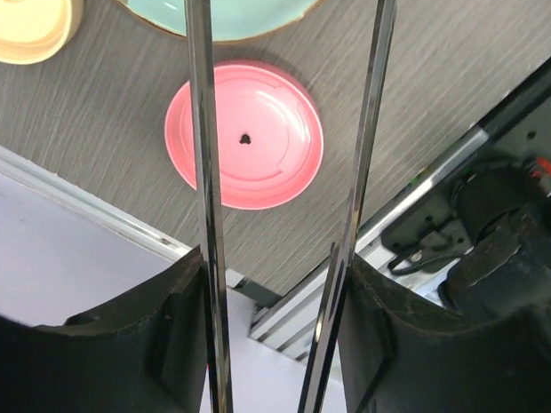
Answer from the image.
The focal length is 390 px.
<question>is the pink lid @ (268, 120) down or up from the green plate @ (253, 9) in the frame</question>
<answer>down</answer>
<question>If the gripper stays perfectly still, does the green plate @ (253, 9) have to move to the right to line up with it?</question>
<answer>Yes</answer>
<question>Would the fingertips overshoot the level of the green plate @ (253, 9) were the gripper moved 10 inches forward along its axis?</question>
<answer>Yes</answer>
